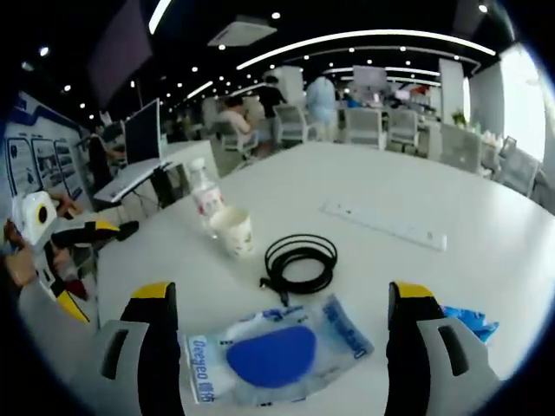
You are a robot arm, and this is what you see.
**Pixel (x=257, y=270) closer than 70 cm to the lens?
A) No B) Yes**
B

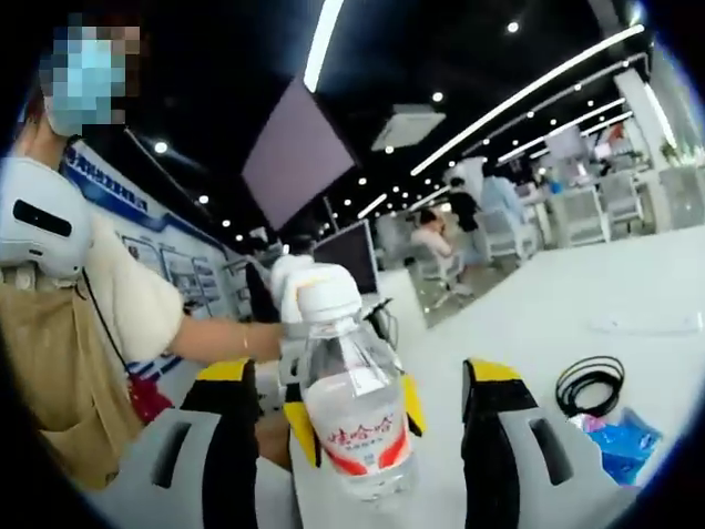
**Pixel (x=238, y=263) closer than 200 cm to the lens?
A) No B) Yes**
A

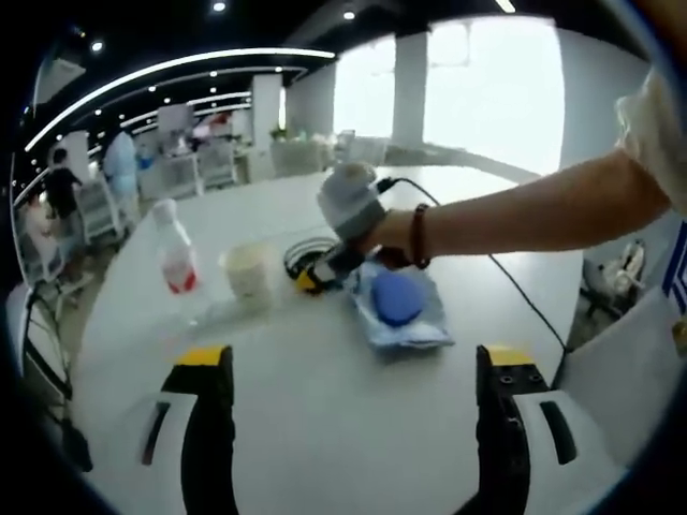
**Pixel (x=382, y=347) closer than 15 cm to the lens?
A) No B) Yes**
A

